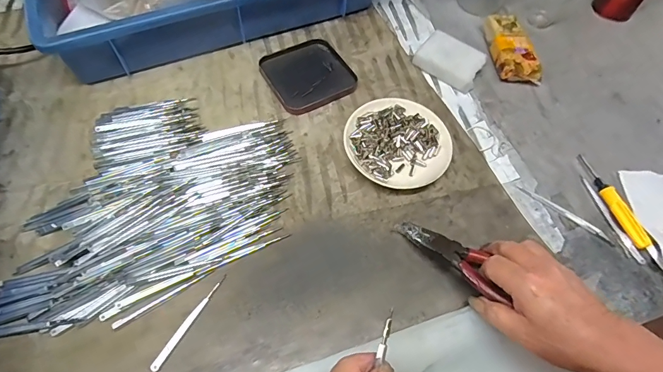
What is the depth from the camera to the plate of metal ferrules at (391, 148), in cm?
43.8
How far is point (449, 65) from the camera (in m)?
0.502
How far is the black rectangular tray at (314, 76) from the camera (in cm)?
49.5
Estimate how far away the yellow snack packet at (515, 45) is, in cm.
52.4
